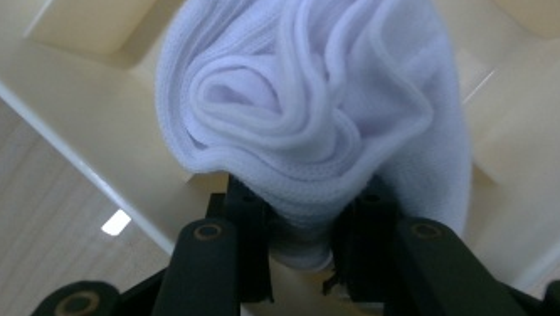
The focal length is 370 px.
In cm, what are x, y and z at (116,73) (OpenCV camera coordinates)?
(-6.5, -3.4, 14.1)

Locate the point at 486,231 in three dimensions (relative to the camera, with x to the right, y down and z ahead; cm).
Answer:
(5.1, 1.8, 9.2)

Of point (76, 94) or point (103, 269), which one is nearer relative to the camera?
point (76, 94)

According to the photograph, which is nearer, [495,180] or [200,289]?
[200,289]

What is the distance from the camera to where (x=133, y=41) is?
0.15 metres

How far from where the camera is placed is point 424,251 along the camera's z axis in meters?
0.06

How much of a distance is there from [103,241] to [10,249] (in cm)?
4.7

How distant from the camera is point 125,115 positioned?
114mm

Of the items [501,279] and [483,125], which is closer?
[501,279]

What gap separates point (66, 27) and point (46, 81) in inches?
1.26

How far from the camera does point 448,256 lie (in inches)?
2.46

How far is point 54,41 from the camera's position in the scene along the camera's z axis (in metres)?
0.11

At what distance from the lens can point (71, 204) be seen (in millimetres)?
161

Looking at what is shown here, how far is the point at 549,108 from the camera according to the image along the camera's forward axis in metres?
0.11

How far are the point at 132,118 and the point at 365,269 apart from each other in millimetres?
86

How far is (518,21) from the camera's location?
135mm

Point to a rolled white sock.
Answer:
(313, 89)

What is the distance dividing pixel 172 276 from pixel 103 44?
113mm
